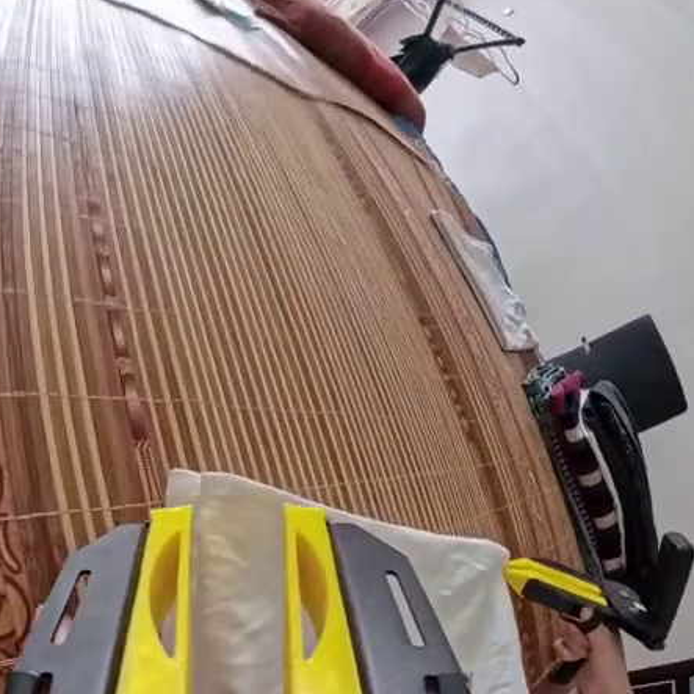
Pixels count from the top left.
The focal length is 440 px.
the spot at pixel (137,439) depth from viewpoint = 0.252m
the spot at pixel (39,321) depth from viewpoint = 0.247m
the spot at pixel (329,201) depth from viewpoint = 0.723m
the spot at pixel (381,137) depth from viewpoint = 1.147m
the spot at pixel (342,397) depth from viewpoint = 0.456m
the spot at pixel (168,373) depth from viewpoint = 0.303m
